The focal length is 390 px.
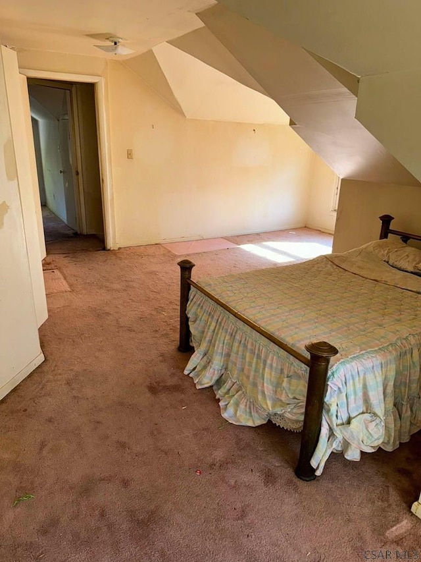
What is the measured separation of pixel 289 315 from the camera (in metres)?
2.05

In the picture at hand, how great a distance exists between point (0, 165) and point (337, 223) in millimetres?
3223

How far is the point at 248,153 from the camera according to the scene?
18.9 ft

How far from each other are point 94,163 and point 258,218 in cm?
259

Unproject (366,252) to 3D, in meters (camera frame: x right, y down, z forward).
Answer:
(1.24, -0.22, 3.09)

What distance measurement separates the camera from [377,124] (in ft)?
4.14

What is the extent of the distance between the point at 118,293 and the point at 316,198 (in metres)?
4.08

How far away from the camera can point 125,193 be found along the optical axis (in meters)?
4.94

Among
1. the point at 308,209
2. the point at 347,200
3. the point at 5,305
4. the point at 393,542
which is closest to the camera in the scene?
the point at 393,542

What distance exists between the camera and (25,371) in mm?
2361

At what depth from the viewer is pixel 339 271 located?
2861 millimetres

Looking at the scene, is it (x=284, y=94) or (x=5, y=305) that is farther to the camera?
(x=284, y=94)

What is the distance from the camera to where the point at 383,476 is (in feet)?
5.70

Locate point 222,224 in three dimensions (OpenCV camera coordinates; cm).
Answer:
(17, -84, 584)

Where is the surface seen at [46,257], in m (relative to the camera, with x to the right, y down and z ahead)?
(-1.98, -0.28, 4.68)

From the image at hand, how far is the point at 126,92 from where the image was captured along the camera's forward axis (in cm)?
461

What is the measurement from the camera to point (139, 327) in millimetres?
3027

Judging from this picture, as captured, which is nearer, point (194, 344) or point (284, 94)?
point (194, 344)

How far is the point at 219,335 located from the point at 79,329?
4.25 feet

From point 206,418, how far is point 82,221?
4.48 m

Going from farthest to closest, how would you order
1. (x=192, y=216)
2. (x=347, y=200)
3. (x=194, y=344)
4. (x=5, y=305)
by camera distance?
(x=192, y=216) > (x=347, y=200) > (x=194, y=344) > (x=5, y=305)

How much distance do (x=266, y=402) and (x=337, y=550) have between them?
648 mm
